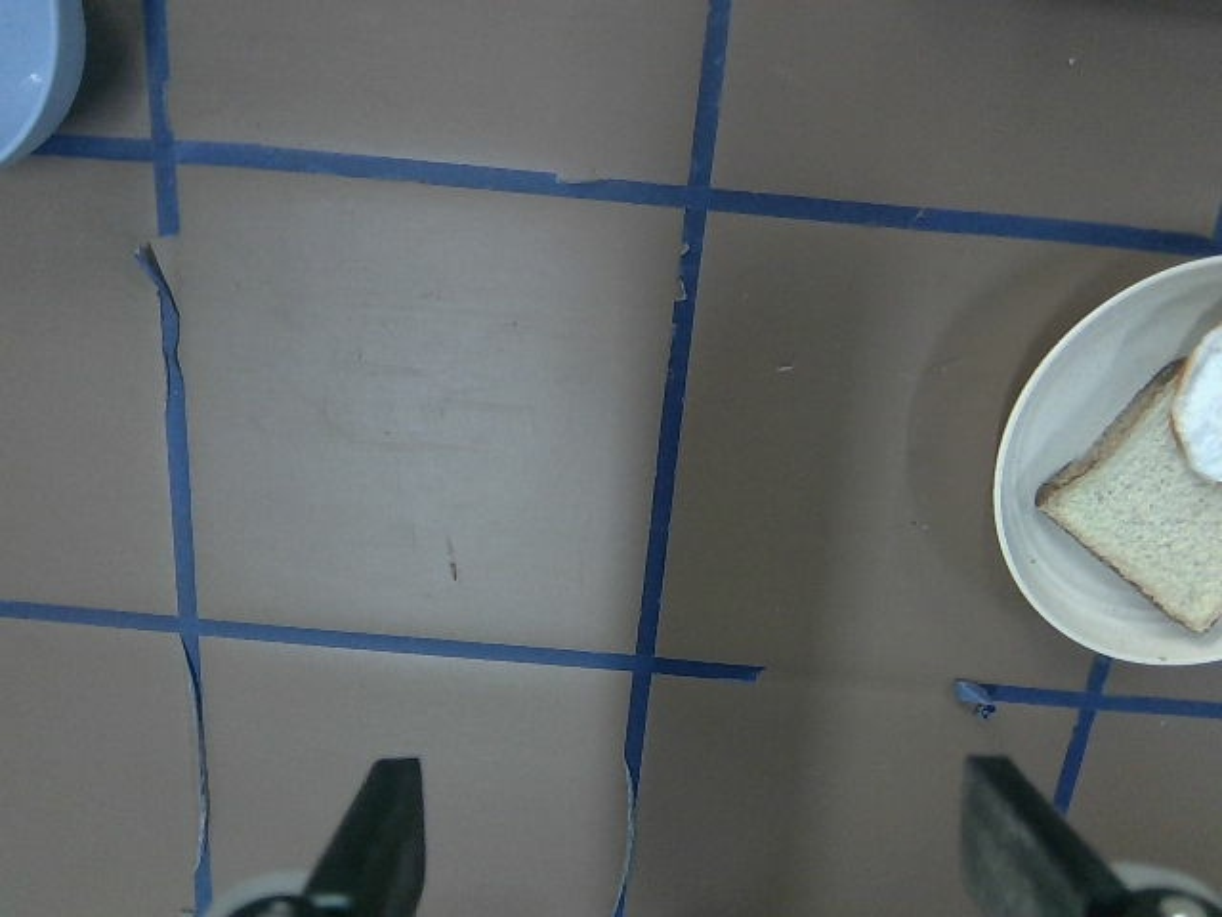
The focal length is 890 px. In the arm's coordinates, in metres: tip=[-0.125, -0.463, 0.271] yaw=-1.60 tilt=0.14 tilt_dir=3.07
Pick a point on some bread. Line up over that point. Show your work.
Bread: at (1131, 497)
Where the gripper would land: (648, 433)
Gap right in the image ≈ 0.227 m
Gap up in the image ≈ -0.030 m
Image right, in the arm's axes = (cos(yaw), sin(yaw)) = (cos(-1.60), sin(-1.60)) = (-0.029, -1.000)
Image up, in the arm's axes = (-sin(yaw), cos(yaw)) = (1.000, -0.029)
Move = gap right · image right + gap up · image up = 0.227 · (-0.029, -1.000) + (-0.030) · (1.000, -0.029) = (-0.037, -0.226) m
Goal = tip + move = (-0.125, -0.463) + (-0.037, -0.226) = (-0.162, -0.689) m
Length of the move = √((-0.037)² + (-0.226)²) = 0.229 m
Lined up already (within 0.02 m)? 0.229 ≥ 0.02, so no
